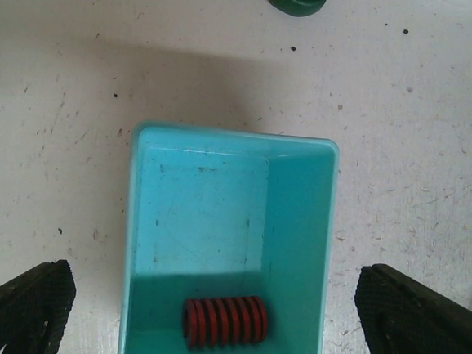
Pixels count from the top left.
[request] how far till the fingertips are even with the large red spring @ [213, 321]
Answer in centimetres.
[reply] 6.7 centimetres.
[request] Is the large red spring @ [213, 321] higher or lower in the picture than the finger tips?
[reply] In the picture, the large red spring @ [213, 321] appears lower than the finger tips.
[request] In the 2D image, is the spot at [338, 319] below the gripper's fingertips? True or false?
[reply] True.
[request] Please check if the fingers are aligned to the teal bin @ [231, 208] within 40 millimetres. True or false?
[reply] false
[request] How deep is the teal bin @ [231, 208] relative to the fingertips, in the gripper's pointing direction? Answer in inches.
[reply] About 4.8 inches along the axis.
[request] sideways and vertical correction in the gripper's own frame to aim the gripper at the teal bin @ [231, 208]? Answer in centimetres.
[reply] It's 0.9 centimetres right and 5.2 centimetres down.
